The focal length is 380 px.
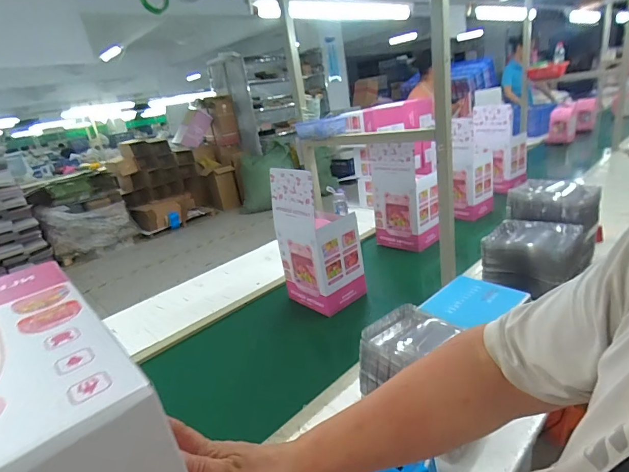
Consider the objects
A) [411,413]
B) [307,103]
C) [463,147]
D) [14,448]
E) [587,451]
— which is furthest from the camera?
[463,147]

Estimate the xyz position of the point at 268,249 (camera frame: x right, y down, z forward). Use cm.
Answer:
(-22.7, 6.8, 188.3)

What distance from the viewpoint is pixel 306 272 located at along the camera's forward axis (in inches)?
52.25

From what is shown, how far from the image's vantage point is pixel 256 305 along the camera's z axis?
1.49m

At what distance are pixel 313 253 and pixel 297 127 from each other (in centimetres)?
51.2

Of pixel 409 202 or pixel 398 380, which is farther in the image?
pixel 409 202

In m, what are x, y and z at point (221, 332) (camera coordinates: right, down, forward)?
(-0.344, 0.358, 1.407)

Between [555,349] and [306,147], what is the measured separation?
1.34 metres

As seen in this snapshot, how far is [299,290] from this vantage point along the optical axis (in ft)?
4.62

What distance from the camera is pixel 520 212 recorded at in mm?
1337

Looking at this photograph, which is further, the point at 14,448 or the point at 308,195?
the point at 308,195

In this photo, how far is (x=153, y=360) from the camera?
129.5 centimetres

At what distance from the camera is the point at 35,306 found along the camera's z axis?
337 mm

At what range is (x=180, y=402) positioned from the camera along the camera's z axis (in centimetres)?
126.8

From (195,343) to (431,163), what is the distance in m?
1.74

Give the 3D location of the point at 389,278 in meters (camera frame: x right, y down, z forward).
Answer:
(0.324, 0.183, 1.639)

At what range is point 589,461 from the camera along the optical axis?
0.25 metres

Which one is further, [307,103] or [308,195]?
[307,103]

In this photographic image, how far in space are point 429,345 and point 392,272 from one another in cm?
75.8

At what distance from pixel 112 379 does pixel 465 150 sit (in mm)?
1901

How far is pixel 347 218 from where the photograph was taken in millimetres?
1318

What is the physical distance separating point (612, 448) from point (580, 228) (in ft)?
3.83

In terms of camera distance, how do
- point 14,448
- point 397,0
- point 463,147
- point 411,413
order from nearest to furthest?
1. point 14,448
2. point 411,413
3. point 463,147
4. point 397,0
